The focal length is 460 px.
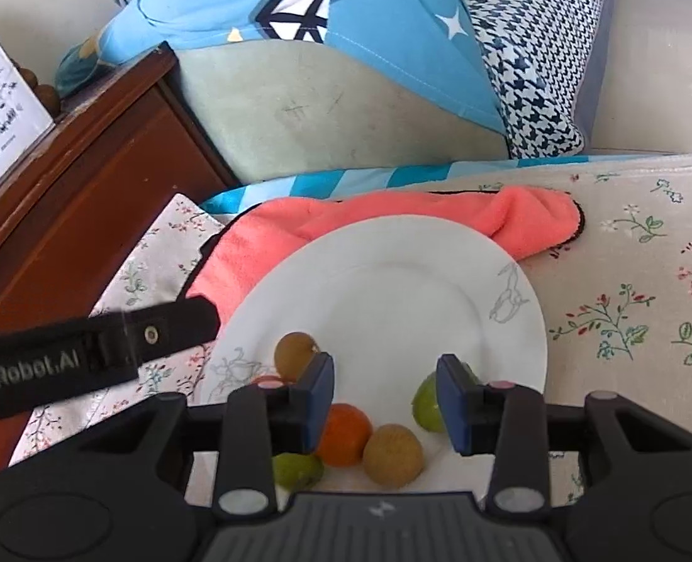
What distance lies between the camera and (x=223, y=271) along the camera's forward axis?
0.341 meters

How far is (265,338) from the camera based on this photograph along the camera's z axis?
0.295m

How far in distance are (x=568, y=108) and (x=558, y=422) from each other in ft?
1.588

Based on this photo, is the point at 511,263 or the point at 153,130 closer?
the point at 511,263

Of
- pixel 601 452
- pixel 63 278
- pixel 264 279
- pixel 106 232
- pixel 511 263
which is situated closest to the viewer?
pixel 601 452

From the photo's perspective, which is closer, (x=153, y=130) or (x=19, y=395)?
(x=19, y=395)

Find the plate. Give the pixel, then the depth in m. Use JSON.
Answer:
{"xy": [387, 272], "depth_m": 0.284}

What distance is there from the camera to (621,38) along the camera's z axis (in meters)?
0.961

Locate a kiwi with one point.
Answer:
[294, 354]

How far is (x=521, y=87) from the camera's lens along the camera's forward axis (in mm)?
387

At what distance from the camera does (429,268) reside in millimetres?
269

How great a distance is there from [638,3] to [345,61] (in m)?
1.319

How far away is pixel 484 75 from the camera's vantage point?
321mm

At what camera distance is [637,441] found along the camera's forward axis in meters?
0.070

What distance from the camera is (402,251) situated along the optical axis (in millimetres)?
284

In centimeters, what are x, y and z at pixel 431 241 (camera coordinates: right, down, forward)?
(5.1, -2.3, 27.4)

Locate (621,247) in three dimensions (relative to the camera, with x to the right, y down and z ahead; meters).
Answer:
(0.158, -0.018, 0.236)

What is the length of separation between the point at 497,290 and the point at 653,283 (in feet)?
0.290

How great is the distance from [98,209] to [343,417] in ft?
1.081
